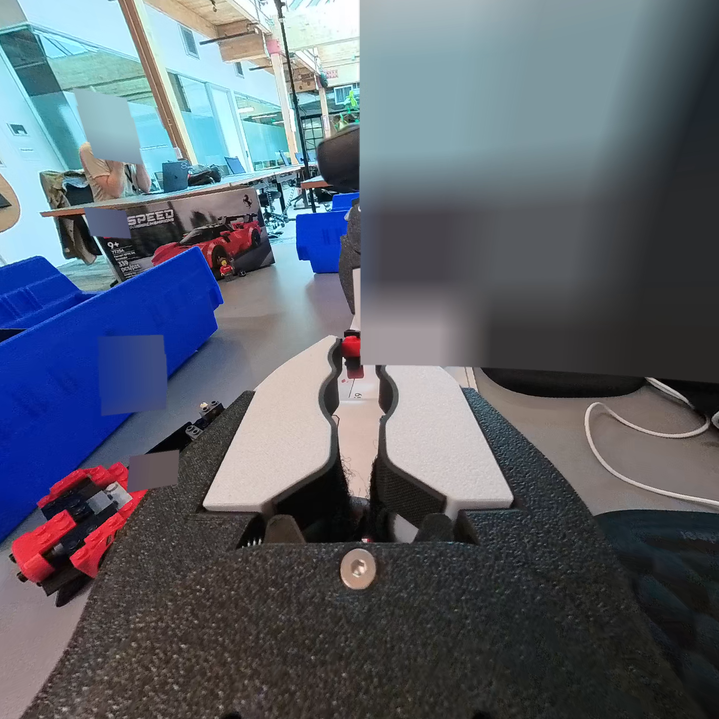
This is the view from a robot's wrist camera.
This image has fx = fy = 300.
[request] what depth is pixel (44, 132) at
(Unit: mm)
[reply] Depth: 3871 mm.
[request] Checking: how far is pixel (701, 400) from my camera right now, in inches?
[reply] Roughly 8.2 in from the viewpoint.
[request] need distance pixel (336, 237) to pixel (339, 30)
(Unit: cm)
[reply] Somewhere around 660.7 cm.
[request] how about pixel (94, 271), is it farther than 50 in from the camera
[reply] Yes
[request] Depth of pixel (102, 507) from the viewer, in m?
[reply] That's 0.172 m.
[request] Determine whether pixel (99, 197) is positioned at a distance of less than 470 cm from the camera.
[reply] Yes
